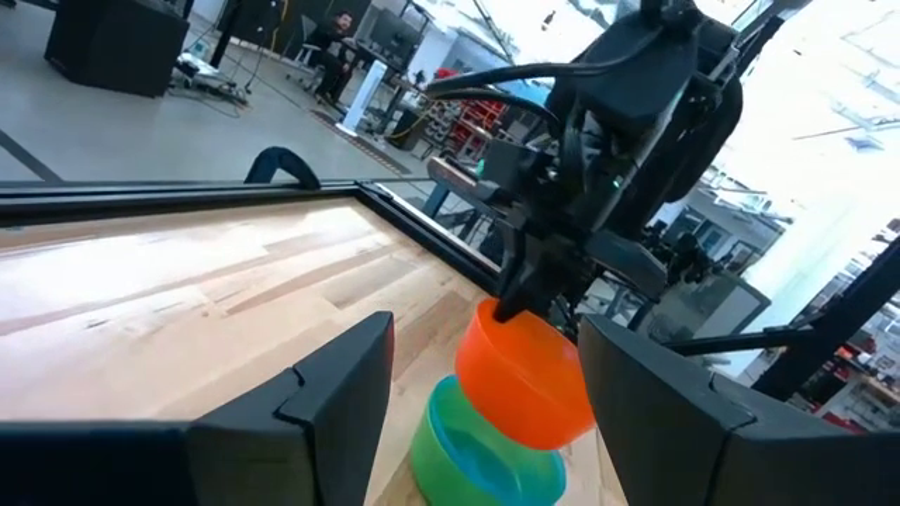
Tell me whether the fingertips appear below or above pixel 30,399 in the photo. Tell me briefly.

In the photo, the fingertips are above pixel 30,399.

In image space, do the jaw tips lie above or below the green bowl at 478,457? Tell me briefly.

In the camera image, the jaw tips are above the green bowl at 478,457.

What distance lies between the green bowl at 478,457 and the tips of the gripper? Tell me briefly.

Distance from the claw tips to the green bowl at 478,457 is estimated at 9.7 inches.

